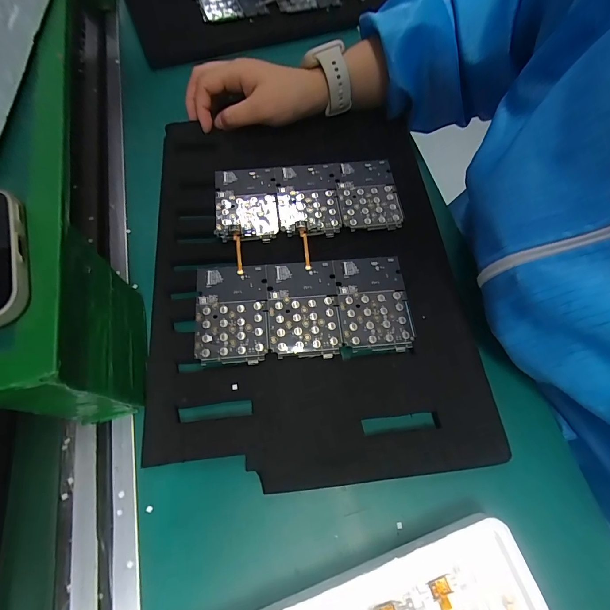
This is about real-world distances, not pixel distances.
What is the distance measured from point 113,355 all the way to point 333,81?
0.292m

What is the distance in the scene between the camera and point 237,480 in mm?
226

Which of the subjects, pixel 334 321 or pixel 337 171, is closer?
pixel 334 321

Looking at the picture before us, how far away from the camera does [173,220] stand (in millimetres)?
305

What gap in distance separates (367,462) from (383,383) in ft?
0.182

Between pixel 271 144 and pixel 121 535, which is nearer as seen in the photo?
pixel 121 535

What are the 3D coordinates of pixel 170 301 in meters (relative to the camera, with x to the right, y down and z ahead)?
(-0.108, -0.003, 0.273)

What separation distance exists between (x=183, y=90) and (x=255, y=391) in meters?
0.427

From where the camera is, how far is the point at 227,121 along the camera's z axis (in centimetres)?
32.5

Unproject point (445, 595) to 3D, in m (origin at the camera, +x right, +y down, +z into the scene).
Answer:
(0.082, 0.169, 0.198)

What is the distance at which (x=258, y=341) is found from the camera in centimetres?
25.4

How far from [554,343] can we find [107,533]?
0.300 m

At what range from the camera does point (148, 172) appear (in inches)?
12.77

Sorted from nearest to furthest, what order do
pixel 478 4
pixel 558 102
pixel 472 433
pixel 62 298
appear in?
1. pixel 62 298
2. pixel 558 102
3. pixel 472 433
4. pixel 478 4

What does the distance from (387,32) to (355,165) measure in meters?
0.105

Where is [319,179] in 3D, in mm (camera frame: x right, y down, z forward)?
(14, -117, 316)

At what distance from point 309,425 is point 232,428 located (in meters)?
0.054

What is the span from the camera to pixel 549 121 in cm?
20.1

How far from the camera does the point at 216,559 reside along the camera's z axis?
0.704 feet

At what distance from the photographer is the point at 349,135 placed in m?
0.348

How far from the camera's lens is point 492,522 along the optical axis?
20.7 centimetres

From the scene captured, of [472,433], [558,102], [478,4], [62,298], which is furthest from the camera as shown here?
[478,4]
